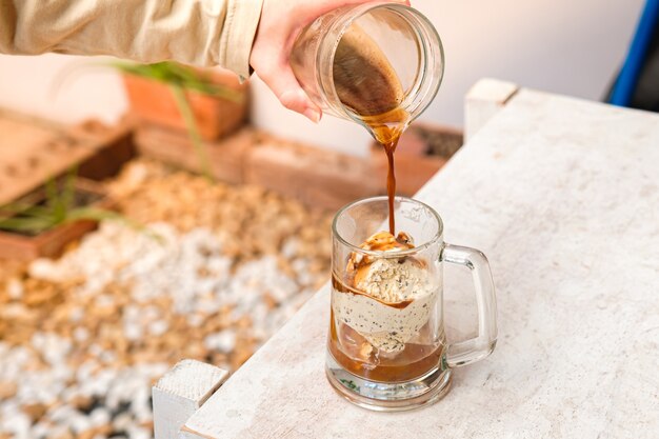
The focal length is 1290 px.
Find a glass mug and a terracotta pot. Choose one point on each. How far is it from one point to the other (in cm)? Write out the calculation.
Glass mug: at (405, 325), depth ≈ 83.3 cm
Terracotta pot: at (201, 105), depth ≈ 199.6 cm
Offset across the image ≈ 34.7 cm
Depth offset = 199.6 − 83.3 = 116.3 cm
Distance = √(offset across the image² + depth offset²) = √(34.7² + 116.3²) = 121.4 cm
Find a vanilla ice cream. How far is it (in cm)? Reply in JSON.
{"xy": [386, 294], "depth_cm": 82.4}
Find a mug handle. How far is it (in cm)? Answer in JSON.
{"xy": [483, 306], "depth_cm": 84.7}
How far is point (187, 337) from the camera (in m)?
1.635
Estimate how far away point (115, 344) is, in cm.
161.9
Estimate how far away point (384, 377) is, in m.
0.850
